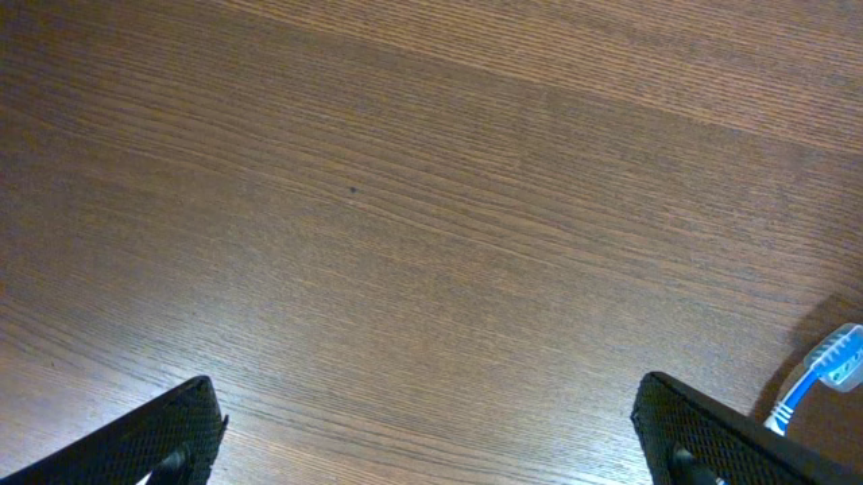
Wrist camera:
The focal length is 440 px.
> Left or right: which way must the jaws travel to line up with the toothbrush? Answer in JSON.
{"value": "right"}
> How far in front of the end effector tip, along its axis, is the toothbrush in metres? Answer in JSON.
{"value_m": 0.13}
